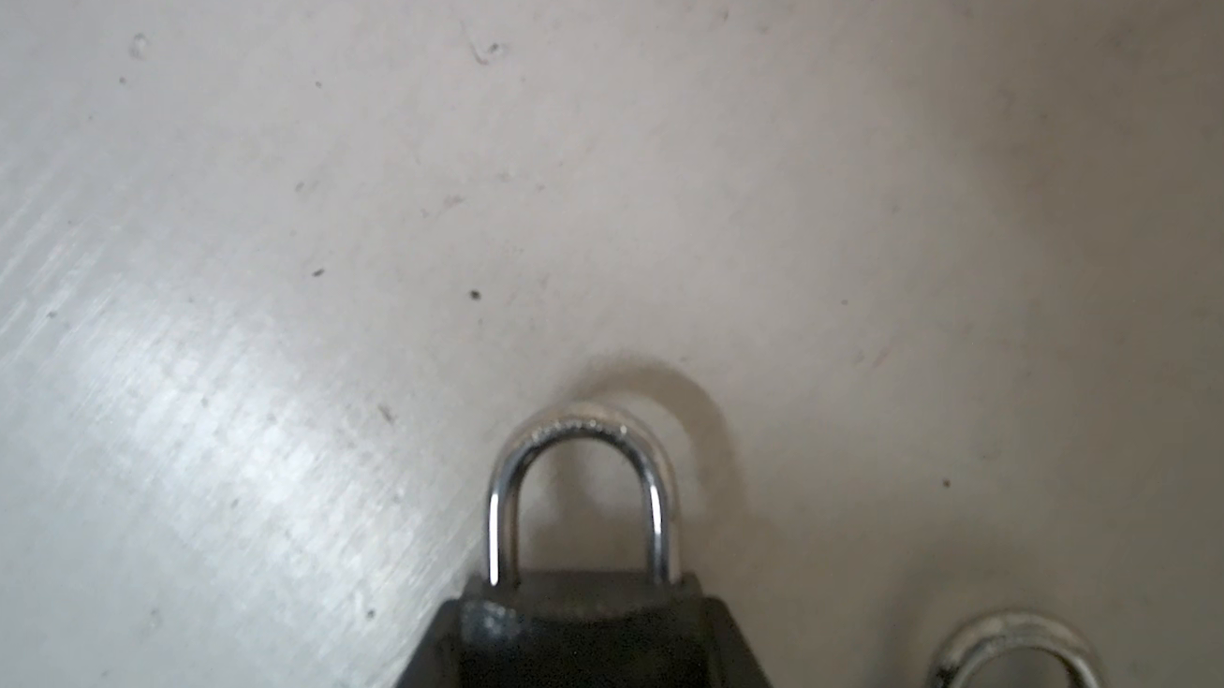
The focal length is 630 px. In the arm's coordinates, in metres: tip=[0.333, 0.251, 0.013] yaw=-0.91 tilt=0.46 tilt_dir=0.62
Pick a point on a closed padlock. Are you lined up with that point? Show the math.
Closed padlock: at (578, 500)
Going straight down, the gripper lands at: (578, 636)
Gap right in the picture ~ 0.000 m
Gap up in the picture ~ 0.018 m
Picture right, in the arm's axes = (cos(yaw), sin(yaw)) = (cos(-0.91), sin(-0.91)) = (0.614, -0.790)
Picture up, in the arm's axes = (-sin(yaw), cos(yaw)) = (0.790, 0.614)
Move = gap right * picture right + gap up * picture up = 0.000 * (0.614, -0.790) + 0.018 * (0.790, 0.614) = (0.014, 0.011) m
Goal = tip + move = (0.333, 0.251) + (0.014, 0.011) = (0.347, 0.262) m
Length of the move = sqrt(0.014**2 + 0.011**2) = 0.018 m
Lined up (within 0.02 m)? 0.018 < 0.02, so yes
